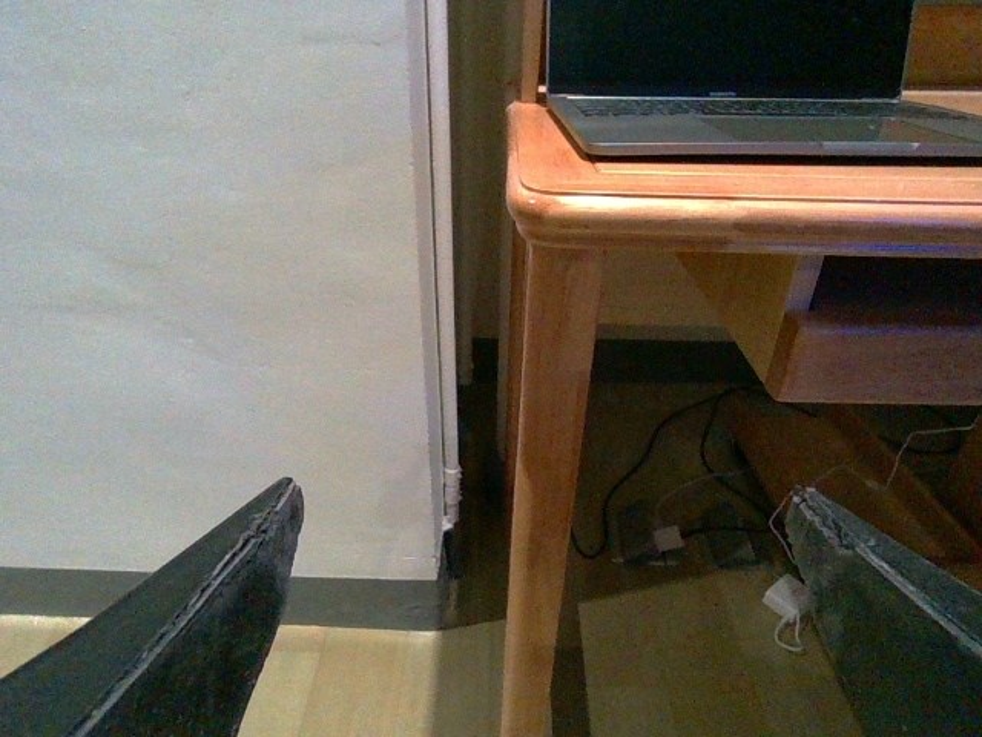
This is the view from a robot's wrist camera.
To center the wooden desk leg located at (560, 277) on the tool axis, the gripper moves 28mm right and 45mm down.
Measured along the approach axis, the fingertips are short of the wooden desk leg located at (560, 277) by 223mm.
